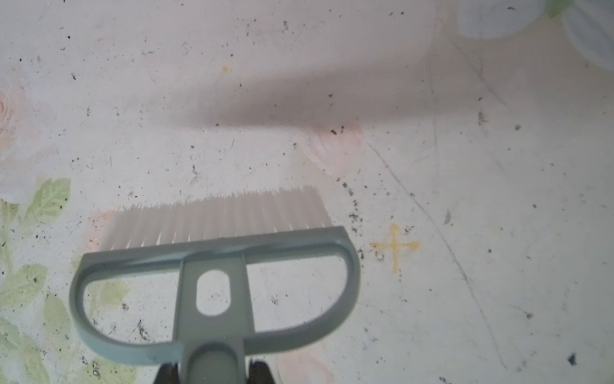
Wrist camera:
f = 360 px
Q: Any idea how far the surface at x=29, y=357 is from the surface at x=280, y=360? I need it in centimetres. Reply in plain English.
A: Taking depth into account, the surface at x=29, y=357 and the surface at x=280, y=360 are 20.7 centimeters apart.
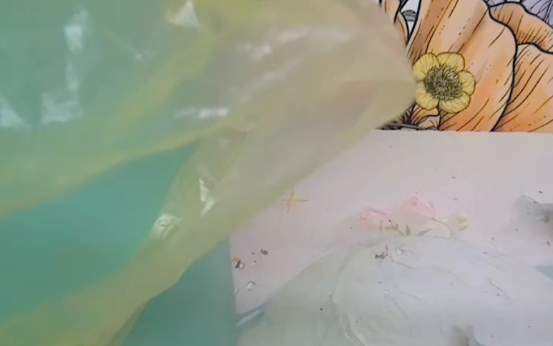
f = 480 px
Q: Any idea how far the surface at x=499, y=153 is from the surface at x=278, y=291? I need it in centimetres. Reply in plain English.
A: Taking depth into account, the surface at x=499, y=153 and the surface at x=278, y=291 are 24.4 centimeters apart.
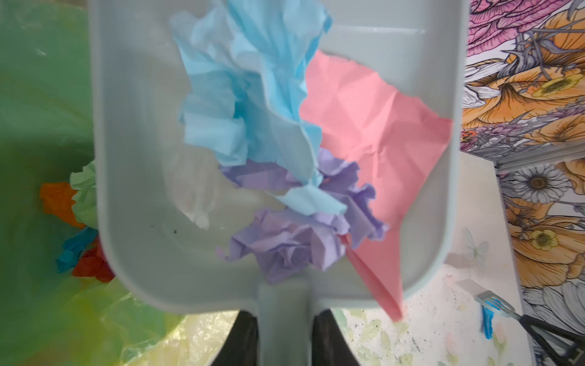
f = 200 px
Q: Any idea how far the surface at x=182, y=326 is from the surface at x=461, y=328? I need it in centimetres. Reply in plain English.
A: Taking depth into account, the surface at x=182, y=326 and the surface at x=461, y=328 are 68.5 centimeters apart.
